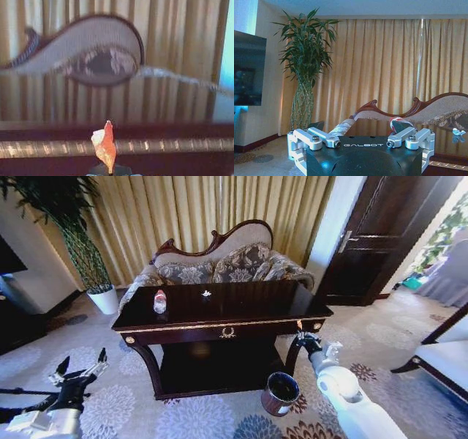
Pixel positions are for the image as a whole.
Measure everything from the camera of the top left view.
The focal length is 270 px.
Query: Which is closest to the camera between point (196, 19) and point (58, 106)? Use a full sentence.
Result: Comparing how far point (196, 19) and point (58, 106) are from the camera, the nearer is point (58, 106).
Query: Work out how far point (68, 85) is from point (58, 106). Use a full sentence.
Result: The segment joining point (68, 85) and point (58, 106) has a length of 162 mm.
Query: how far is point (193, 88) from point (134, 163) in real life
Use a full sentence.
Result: In the real scene, point (134, 163) and point (193, 88) are separated by 312 mm, point to point.
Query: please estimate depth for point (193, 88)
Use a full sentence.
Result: Looking through the camera, point (193, 88) is about 628 mm away.
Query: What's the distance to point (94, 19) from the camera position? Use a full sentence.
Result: Point (94, 19) is at a depth of 1900 mm.
